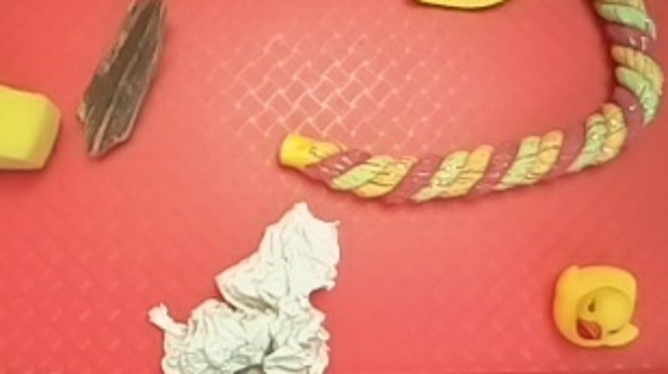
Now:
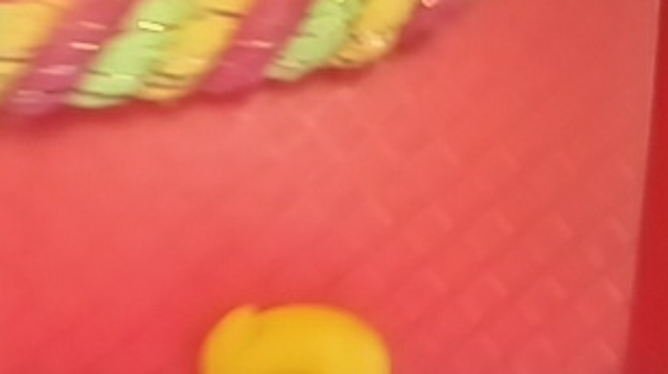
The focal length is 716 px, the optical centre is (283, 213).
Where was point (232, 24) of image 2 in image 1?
[557, 151]
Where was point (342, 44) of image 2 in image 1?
[598, 155]
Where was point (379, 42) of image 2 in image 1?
[612, 153]
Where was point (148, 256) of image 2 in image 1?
[522, 251]
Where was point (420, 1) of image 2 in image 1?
[627, 135]
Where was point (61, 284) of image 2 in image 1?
[487, 266]
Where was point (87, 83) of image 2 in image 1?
[504, 179]
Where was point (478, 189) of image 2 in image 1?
[657, 210]
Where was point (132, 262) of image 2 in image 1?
[516, 254]
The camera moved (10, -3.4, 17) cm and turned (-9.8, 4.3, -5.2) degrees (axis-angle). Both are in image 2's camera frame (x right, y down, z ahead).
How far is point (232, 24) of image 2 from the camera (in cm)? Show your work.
In image 1: (557, 151)
Lens distortion: small
Corrected for the turn = (557, 151) rotated by (9.8, -4.3, 5.2) degrees = (513, 51)
Disparity in x = 513 - 232 = 281 px
Pixels from centre = 513 - 283 = 230 px
Depth = (focal length * move right - pixels from centre * move ahead) / disparity = (716 * 10 - 230 * 17) / 281 = (7160 - 3910) / 281 = 3250 / 281 = 11.6 cm
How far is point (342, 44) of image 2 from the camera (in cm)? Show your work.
In image 1: (598, 155)
Lens distortion: small
Corrected for the turn = (598, 155) rotated by (9.8, -4.3, 5.2) degrees = (552, 59)
Disparity in x = 552 - 342 = 210 px
Pixels from centre = 552 - 283 = 269 px
Depth = (focal length * move right - pixels from centre * move ahead) / disparity = (716 * 10 - 269 * 17) / 210 = (7160 - 4573) / 210 = 2587 / 210 = 12.3 cm
